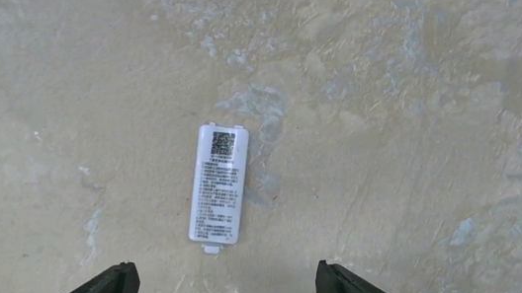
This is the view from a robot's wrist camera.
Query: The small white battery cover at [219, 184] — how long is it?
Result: 6.2 cm or so.
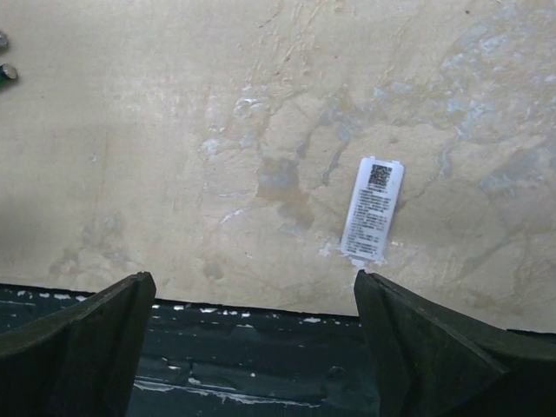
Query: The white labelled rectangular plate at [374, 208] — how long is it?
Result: 6.4 cm or so.
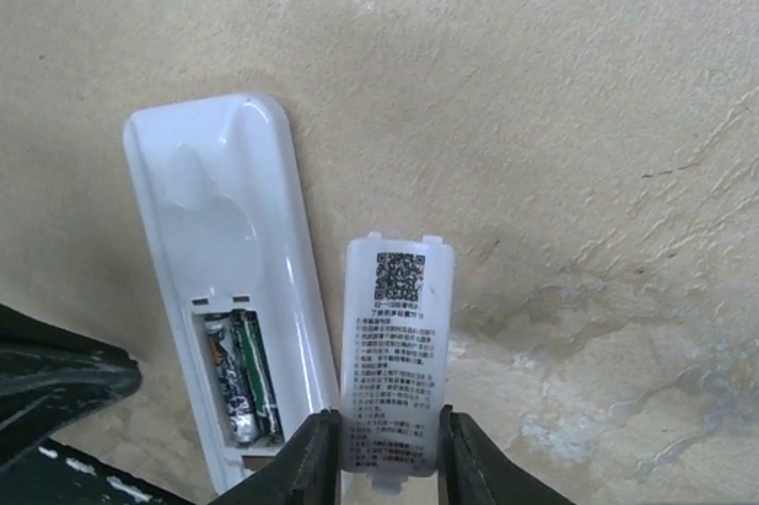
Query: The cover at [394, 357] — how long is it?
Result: 5.6 cm or so.
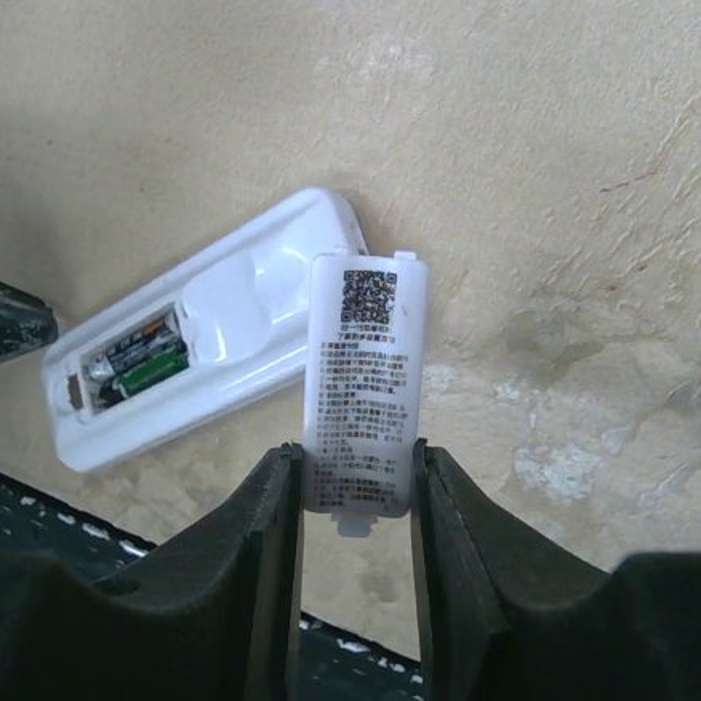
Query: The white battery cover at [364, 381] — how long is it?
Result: 6.1 cm or so.
